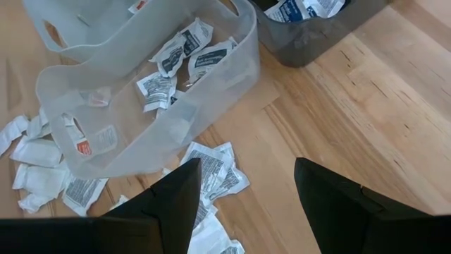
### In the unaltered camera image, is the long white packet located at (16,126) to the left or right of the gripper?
left

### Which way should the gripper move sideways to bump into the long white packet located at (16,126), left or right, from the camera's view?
left

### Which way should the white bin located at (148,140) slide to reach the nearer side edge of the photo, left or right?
left

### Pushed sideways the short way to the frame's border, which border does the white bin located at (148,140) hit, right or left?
left

